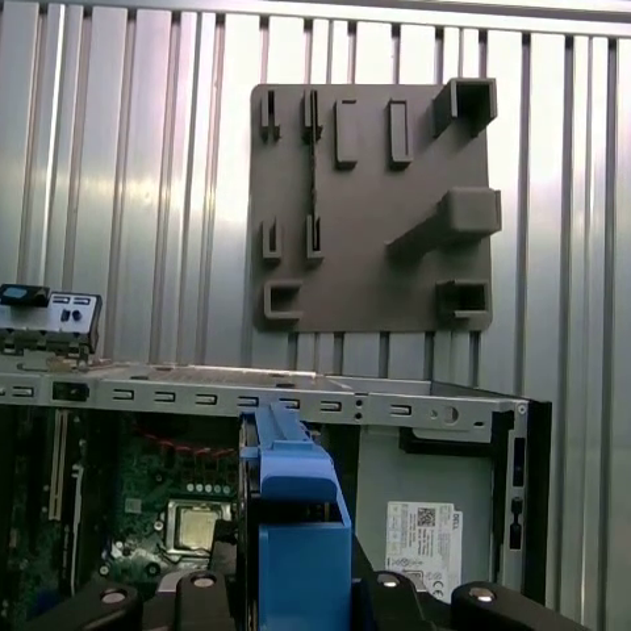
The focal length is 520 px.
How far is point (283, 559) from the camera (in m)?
0.111
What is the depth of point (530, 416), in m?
0.281
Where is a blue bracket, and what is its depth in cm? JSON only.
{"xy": [303, 552], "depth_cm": 11.1}
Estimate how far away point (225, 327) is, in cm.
44.8
